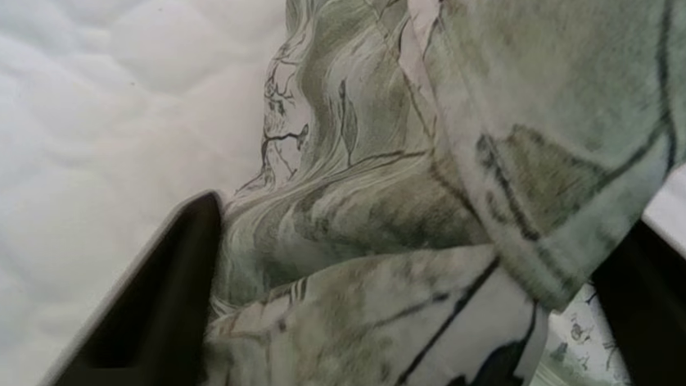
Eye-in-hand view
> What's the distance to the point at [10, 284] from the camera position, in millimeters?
266 mm
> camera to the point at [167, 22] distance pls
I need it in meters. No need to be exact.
0.35 m
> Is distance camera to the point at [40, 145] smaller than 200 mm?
nope
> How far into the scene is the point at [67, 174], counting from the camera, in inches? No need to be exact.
12 in
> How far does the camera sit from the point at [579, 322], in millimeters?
306 mm
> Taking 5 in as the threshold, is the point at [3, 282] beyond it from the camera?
yep
